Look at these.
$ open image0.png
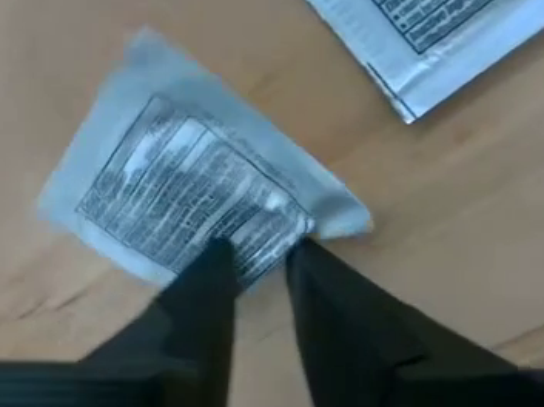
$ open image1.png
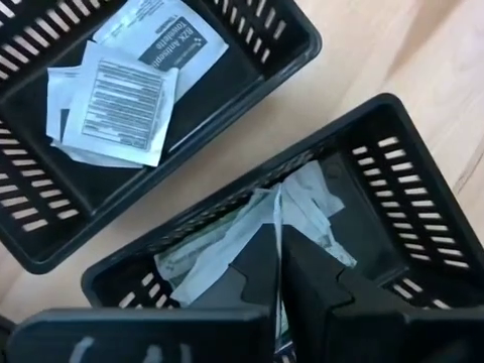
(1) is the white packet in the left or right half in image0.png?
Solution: Left
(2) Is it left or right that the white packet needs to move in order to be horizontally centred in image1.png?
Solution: Right
